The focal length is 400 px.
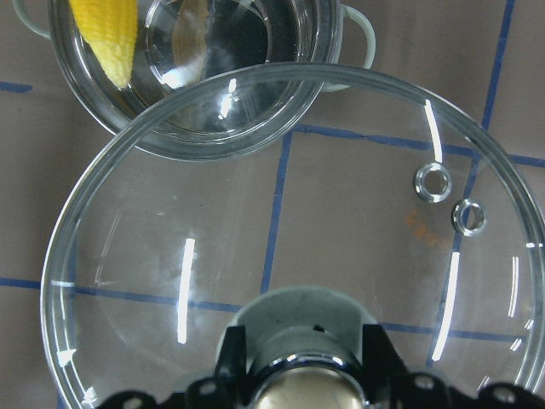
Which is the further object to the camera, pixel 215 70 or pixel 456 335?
pixel 456 335

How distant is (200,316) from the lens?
446 mm

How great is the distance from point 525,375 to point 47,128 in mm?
505

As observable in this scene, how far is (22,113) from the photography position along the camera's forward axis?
45.9 centimetres

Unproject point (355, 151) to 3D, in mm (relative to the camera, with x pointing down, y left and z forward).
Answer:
(-64, -98, 479)

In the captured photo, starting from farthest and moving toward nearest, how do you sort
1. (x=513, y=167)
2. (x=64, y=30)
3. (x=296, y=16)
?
(x=296, y=16), (x=64, y=30), (x=513, y=167)

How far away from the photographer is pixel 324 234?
495 mm

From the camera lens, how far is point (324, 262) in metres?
0.501

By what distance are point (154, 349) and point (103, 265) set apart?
0.113 m

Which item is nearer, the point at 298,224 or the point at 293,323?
the point at 293,323

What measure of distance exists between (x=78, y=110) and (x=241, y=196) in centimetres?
21.4

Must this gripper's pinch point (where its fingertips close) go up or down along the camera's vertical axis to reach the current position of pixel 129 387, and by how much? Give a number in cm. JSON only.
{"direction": "down", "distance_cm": 13.8}

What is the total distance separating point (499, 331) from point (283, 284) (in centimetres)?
25.6

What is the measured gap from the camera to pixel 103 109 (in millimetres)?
343

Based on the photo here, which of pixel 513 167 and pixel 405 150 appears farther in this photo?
pixel 405 150

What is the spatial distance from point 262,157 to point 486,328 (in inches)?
12.90

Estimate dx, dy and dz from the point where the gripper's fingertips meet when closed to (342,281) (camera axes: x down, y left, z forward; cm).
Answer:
(4.1, -7.6, 34.6)

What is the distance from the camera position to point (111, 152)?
18.9 centimetres

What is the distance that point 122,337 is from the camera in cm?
43.7

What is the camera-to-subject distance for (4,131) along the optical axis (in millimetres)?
462

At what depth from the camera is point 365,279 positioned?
19.96 inches

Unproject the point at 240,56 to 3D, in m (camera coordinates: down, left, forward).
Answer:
(-0.158, 0.036, 0.423)

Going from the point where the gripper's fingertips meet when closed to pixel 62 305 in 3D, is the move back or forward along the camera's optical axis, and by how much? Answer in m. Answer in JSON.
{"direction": "forward", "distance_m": 0.030}

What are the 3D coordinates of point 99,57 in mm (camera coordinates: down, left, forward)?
(-126, 150, 339)

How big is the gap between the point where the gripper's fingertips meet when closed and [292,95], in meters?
0.234

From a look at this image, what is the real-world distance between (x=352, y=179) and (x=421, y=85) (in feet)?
0.446

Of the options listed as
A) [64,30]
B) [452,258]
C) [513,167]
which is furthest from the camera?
[452,258]
